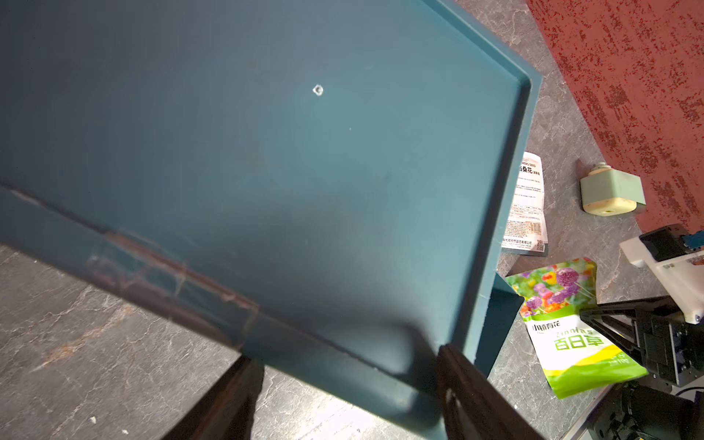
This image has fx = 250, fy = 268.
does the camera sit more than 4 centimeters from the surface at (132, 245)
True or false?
true
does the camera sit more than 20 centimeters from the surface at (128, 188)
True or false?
false
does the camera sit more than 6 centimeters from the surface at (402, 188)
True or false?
true
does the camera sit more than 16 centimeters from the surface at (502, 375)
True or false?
true
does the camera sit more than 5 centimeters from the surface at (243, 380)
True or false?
true
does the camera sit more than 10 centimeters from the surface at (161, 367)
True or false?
true
